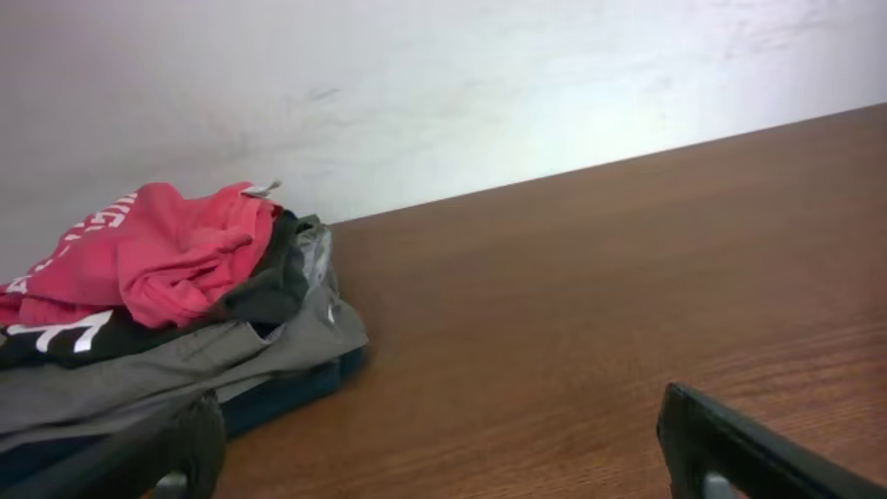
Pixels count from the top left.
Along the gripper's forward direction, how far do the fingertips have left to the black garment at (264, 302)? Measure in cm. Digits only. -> 19.4
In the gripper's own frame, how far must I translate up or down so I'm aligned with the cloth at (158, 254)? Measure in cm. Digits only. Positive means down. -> 7.4
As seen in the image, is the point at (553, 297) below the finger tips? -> no
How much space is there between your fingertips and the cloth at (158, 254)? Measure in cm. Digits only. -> 31.1
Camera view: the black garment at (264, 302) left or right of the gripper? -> left
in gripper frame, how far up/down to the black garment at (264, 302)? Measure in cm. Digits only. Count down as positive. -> 9.9
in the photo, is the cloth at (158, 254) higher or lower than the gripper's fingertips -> higher
